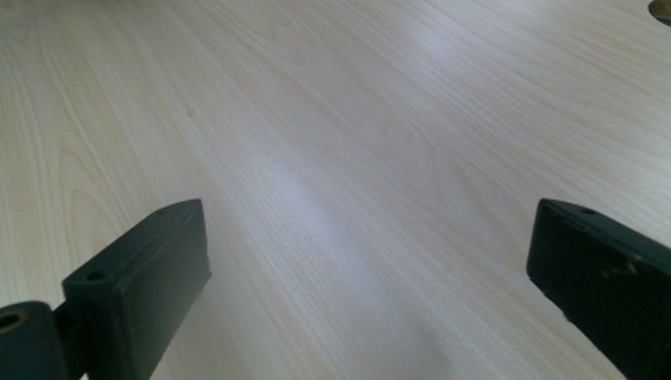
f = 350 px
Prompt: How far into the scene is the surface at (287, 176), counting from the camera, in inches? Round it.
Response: ~8 in.

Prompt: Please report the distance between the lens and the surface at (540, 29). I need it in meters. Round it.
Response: ~0.28 m.

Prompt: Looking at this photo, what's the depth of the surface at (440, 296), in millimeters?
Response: ~162 mm.

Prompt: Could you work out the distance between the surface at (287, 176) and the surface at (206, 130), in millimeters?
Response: ~66 mm.

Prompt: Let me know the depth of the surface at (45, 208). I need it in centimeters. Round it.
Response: ~19 cm.

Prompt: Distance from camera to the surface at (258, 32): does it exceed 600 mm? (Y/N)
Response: N.

